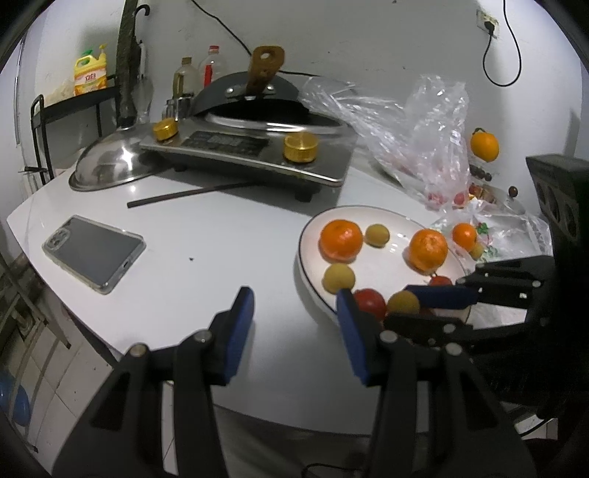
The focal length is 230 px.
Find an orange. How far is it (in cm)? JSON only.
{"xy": [340, 239], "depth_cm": 19.3}
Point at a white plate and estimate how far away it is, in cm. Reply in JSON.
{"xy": [383, 269], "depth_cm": 21.3}
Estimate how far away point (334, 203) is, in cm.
32.2
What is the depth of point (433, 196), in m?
0.363
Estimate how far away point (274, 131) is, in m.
0.295
